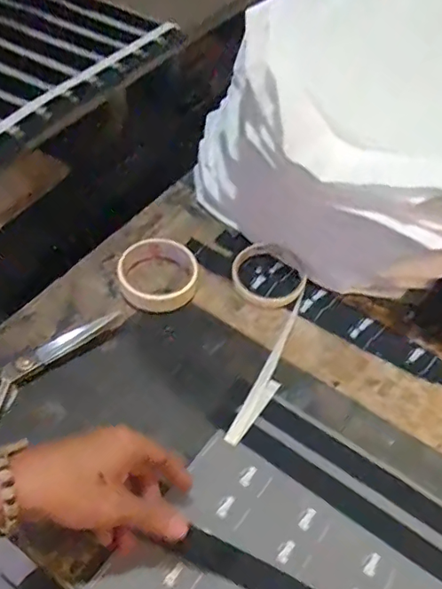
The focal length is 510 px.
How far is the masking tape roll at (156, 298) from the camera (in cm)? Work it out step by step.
Edge pixels: (116, 275), (198, 275)
Real size: about 9.5 cm
Size in pixels = 198 - 116 = 82 px
Depth = focal length * real size / size in pixels = 510 * 9.5 / 82 = 59.1 cm
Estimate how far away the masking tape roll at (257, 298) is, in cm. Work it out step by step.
Edge pixels: (230, 276), (307, 276)
Real size: about 8.9 cm
Size in pixels = 307 - 230 = 77 px
Depth = focal length * real size / size in pixels = 510 * 8.9 / 77 = 58.9 cm
